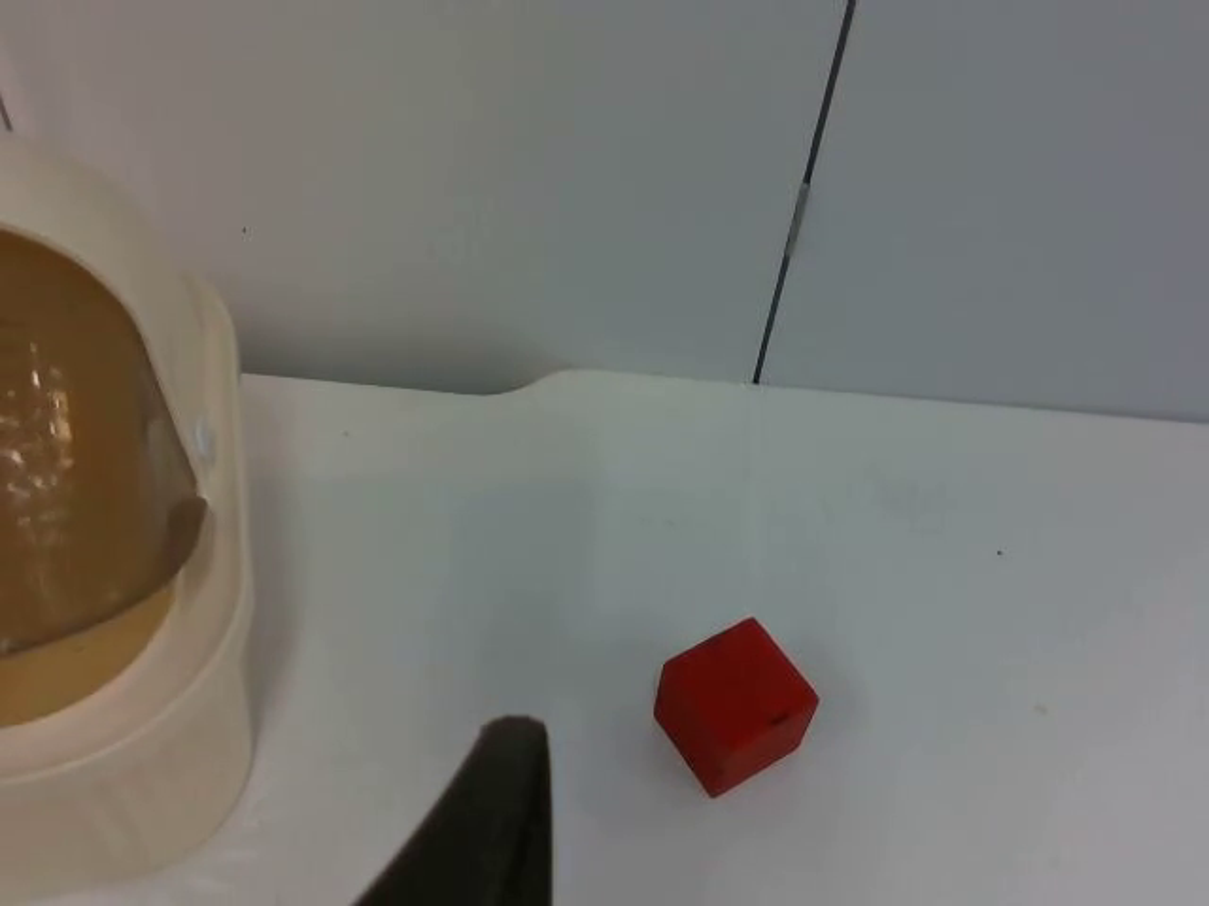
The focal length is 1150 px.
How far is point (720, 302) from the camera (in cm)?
65.4
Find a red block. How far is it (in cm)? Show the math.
Location: (735, 704)
Opposite edges: (675, 744), (793, 663)
Span in pixels = sqrt((793 - 675)^2 + (744 - 663)^2) = 143 px
Physical span: about 6.8 cm
Distance from the camera = focal length * physical span / span in pixels = 1150 * 6.8 / 143 = 54.7 cm
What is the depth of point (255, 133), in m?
0.58
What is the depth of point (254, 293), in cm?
67.0
